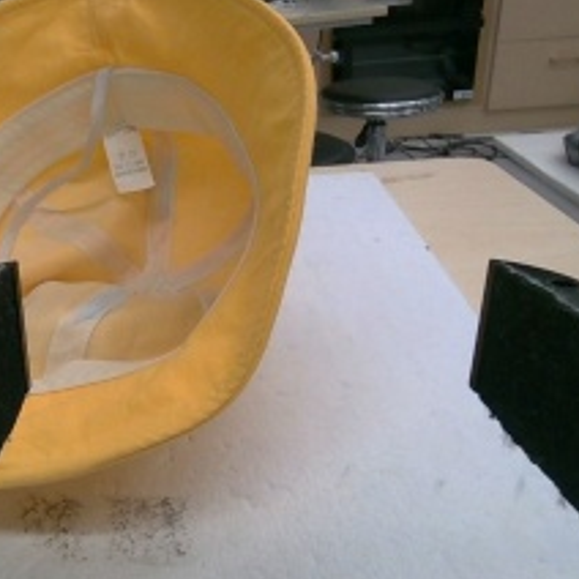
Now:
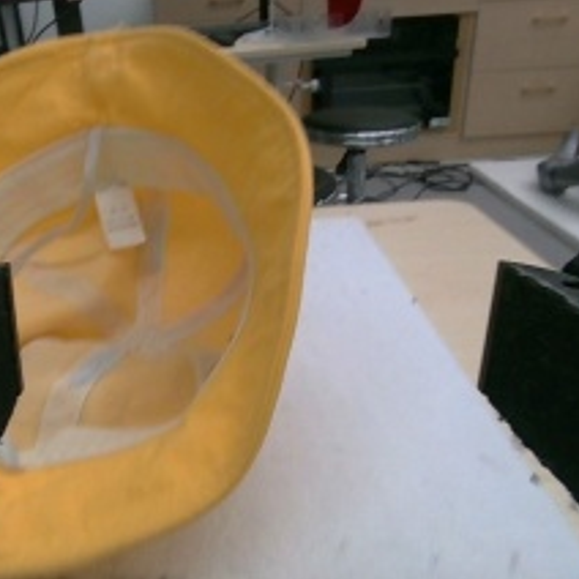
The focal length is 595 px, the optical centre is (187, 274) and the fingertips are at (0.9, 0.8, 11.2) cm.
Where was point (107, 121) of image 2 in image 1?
[114, 62]
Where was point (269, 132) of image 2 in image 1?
[273, 56]
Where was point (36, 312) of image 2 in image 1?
[44, 256]
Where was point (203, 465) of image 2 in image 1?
[202, 381]
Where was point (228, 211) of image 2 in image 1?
[233, 144]
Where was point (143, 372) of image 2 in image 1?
[150, 311]
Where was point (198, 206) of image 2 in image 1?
[206, 148]
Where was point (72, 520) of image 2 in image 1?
[73, 434]
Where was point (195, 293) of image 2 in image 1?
[204, 237]
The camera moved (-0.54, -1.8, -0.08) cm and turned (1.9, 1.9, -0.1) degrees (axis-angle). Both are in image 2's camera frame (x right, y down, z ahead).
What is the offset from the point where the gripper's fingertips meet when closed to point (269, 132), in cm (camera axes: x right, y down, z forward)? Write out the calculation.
Same point in image 1: (273, 56)
Lens distortion: small
With the camera's turn undone = (273, 56) rotated by (-1.9, -1.9, 0.1) degrees = (252, 79)
Disparity in y = 79 − 132 = -53 px
Pixels from centre = 79 − 274 = -195 px
Depth = (focal length × move down − pixels from centre × move ahead) / disparity = (595 × (-1.8) − (-195) × (-0.08)) / (-53) = (-1071 − 15.6) / (-53) = -1086.6 / (-53) = 20.5 cm
Right of the camera = (x − centre x) × depth / focal length = (269 − 187) × 20.5 / 595 = 2.8 cm
Down from the camera = (y − centre y) × depth / focal length = (132 − 274) × 20.5 / 595 = -4.9 cm
From the fingertips = (right, down, depth) − fingertips = (2.8, -4.9, 20.5) − (0.9, 0.8, 11.2) = (1.9, -5.7, 9.3) cm
Would closing now pinch that exact spot? no
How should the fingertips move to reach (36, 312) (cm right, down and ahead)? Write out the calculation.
Same point in image 1: (44, 256)
Lens distortion: small
With the camera's turn undone = (44, 256) rotated by (-1.9, -1.9, 0.1) degrees = (23, 275)
Disparity in y = 275 − 312 = -37 px
Pixels from centre = 275 − 274 = 1 px
Depth = (focal length × move down − pixels from centre × move ahead) / disparity = (595 × (-1.8) − 1 × (-0.08)) / (-37) = (-1071 − (-0.08)) / (-37) = -1070.92 / (-37) = 28.9 cm
Right of the camera = (x − centre x) × depth / focal length = (36 − 187) × 28.9 / 595 = -7.3 cm
Down from the camera = (y − centre y) × depth / focal length = (312 − 274) × 28.9 / 595 = 1.8 cm
From the fingertips = (right, down, depth) − fingertips = (-7.3, 1.8, 28.9) − (0.9, 0.8, 11.2) = (-8.2, 1.0, 17.7) cm
Would closing now pinch that exact spot? no
